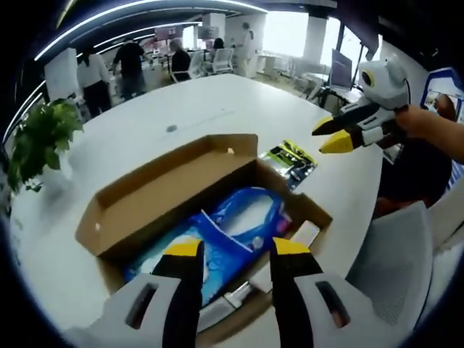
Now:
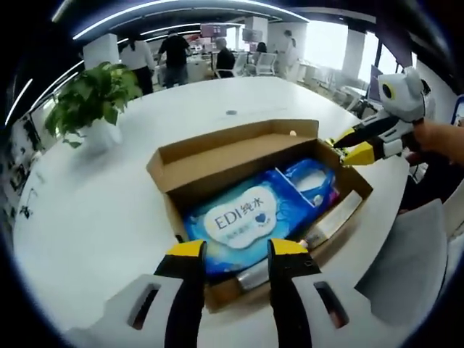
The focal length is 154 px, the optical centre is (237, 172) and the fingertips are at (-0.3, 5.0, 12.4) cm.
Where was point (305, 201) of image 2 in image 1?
[240, 246]
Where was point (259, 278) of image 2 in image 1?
[210, 319]
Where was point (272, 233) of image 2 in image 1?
[206, 283]
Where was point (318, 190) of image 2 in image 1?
[257, 230]
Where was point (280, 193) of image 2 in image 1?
[209, 240]
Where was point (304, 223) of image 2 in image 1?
[240, 271]
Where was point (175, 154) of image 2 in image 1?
[112, 195]
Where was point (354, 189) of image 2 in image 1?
[309, 219]
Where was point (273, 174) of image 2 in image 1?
[199, 219]
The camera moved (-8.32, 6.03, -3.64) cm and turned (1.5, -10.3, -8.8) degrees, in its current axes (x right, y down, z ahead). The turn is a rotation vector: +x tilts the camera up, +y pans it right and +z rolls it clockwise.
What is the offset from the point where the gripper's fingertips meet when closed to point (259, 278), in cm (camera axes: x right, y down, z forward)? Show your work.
Same point in image 1: (210, 319)
Lens distortion: too large to triangulate
Depth ≈ 16.0 cm
Right of the camera ≈ 2.8 cm
Down from the camera ≈ 13.5 cm
From the fingertips = (right, down, depth) - fingertips = (2.8, 13.5, 16.0) - (-0.3, 5.0, 12.4) = (3.1, 8.5, 3.6) cm
If I closed now, would that point be between the fingertips? no
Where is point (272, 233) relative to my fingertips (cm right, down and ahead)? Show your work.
Same point in image 1: (206, 283)
Lens distortion: too large to triangulate
Depth ≈ 19.8 cm
Right of the camera ≈ 4.8 cm
Down from the camera ≈ 8.4 cm
From the fingertips = (right, down, depth) - fingertips = (4.8, 8.4, 19.8) - (-0.3, 5.0, 12.4) = (5.1, 3.4, 7.4) cm
If I closed now, would that point be between the fingertips? no
